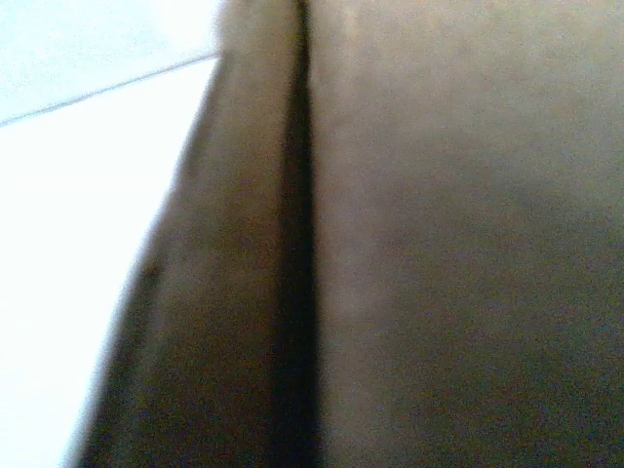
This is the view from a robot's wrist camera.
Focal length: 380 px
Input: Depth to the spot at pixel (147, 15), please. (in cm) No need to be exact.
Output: Maybe 30 cm.
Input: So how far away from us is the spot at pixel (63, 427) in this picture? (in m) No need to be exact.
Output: Around 0.15 m.
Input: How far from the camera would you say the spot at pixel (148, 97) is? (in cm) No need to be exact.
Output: The depth is 29 cm.
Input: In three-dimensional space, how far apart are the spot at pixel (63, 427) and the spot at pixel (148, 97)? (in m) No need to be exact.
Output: ~0.23 m
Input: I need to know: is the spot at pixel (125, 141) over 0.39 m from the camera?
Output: no
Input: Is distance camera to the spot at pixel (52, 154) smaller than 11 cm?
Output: no
